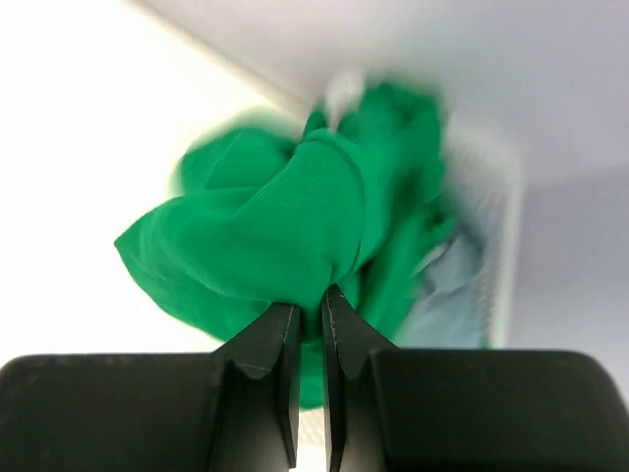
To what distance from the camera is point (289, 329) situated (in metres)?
0.099

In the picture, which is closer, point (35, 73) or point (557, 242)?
point (35, 73)

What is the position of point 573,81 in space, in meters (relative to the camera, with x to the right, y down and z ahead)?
(0.220, -0.129, 0.321)

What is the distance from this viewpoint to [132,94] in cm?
37.8

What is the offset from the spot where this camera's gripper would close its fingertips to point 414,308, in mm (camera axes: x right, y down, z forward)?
(99, 50, 222)

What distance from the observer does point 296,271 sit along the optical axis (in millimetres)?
117

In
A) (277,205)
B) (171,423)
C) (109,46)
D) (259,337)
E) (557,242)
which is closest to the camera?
(171,423)

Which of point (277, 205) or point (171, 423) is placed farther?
point (277, 205)

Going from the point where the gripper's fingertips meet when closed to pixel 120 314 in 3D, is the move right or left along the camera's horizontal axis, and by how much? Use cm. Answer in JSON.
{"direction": "left", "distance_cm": 17.6}

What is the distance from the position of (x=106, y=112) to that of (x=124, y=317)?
195 mm

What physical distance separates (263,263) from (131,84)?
0.347 meters

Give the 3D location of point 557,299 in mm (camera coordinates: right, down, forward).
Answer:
(256, 67, 397)

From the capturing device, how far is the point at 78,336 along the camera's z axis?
1.117ft

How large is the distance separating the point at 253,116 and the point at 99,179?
0.170 metres

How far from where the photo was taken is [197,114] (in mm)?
403

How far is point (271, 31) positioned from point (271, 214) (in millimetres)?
346

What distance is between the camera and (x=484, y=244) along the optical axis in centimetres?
38.6

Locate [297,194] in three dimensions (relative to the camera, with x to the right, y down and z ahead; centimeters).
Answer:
(-0.4, -1.3, 12.1)

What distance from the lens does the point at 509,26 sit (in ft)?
0.975

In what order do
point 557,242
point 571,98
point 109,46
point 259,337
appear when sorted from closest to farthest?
point 259,337 < point 571,98 < point 109,46 < point 557,242

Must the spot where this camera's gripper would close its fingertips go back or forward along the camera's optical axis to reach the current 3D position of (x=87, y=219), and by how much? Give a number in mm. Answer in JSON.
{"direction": "forward", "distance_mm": 203}

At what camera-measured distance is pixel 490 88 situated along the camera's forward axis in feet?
1.185

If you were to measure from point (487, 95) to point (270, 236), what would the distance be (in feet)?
1.122

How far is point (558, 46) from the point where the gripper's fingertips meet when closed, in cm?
29.5

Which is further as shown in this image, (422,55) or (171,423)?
(422,55)

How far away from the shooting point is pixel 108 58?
1.220 feet

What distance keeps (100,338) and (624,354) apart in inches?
18.12
